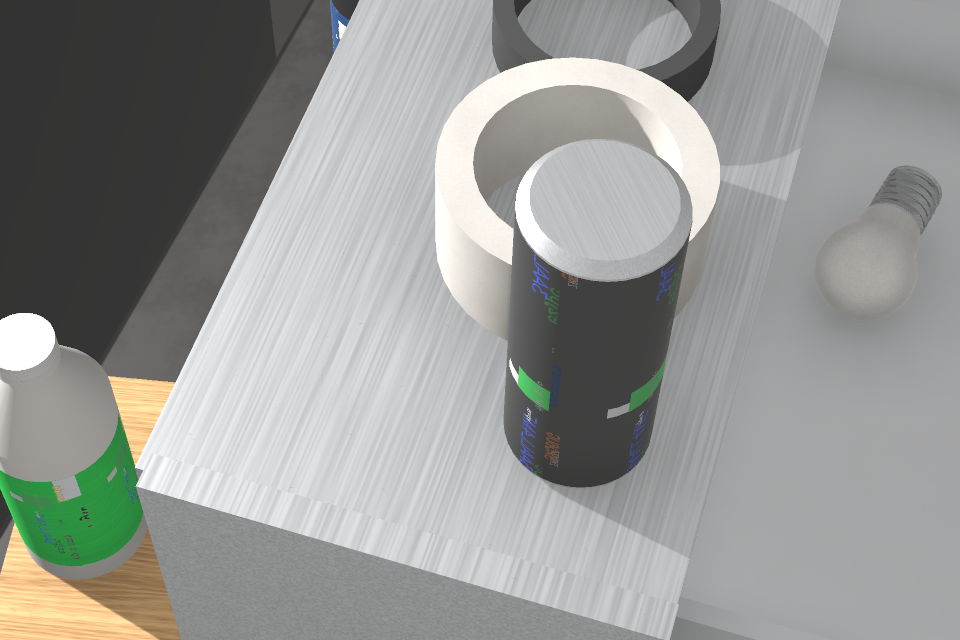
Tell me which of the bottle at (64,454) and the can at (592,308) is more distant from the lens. the bottle
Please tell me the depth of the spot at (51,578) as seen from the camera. 894mm
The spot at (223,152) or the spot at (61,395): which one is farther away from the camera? the spot at (223,152)
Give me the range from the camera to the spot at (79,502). 833mm
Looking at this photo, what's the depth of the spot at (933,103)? 835mm
